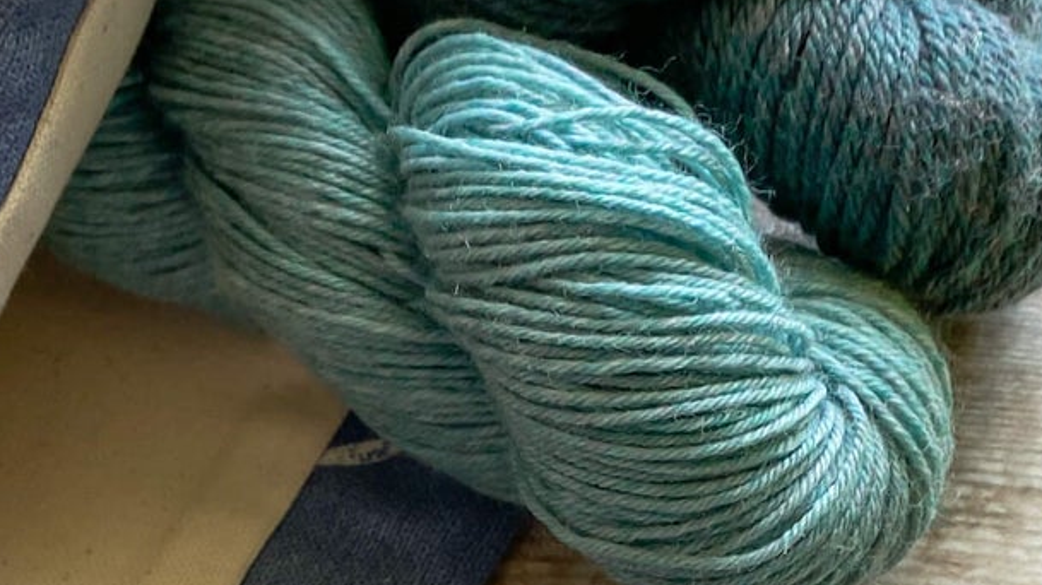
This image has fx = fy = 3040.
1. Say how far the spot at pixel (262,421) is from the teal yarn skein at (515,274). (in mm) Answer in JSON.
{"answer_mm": 82}
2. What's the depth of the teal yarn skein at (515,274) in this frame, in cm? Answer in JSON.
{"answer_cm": 43.4}
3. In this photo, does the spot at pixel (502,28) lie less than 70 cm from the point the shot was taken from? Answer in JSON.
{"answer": true}
